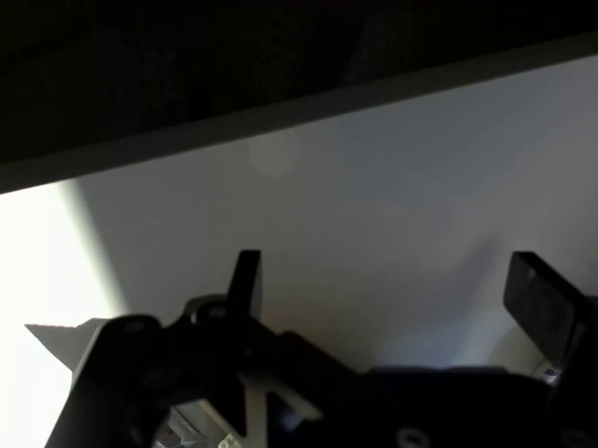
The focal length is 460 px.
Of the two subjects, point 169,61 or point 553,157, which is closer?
point 553,157

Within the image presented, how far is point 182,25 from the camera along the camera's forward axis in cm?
112.0

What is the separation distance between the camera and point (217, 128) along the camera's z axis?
0.337m

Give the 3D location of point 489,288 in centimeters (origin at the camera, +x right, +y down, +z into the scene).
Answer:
(18.2, 6.2, 43.8)

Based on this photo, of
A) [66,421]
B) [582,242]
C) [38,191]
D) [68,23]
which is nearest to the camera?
[66,421]

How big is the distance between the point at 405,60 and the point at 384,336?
3.396 feet

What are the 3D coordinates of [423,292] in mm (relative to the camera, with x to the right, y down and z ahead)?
(115, 64, 422)

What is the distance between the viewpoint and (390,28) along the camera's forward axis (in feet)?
4.044

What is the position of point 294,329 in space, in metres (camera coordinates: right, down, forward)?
(-0.004, 0.094, 0.406)

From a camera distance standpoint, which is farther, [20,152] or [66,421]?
[20,152]

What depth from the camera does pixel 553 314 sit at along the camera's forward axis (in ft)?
0.435

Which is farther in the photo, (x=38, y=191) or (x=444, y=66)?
(x=444, y=66)

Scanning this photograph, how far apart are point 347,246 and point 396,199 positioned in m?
0.056

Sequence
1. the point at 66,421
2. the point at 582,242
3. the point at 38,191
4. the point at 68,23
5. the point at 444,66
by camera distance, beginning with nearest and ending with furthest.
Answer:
the point at 66,421 < the point at 38,191 < the point at 444,66 < the point at 582,242 < the point at 68,23

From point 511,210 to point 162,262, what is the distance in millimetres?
302

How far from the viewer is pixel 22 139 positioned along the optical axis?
1.142 metres

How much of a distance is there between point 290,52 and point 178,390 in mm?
1194

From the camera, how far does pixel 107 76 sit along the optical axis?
3.701 feet

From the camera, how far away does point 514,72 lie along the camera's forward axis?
1.169 ft

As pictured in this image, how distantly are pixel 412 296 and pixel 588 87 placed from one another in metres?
0.226

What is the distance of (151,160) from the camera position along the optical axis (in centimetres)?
32.0

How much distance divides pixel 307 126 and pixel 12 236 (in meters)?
0.222

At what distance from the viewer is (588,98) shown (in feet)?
1.239
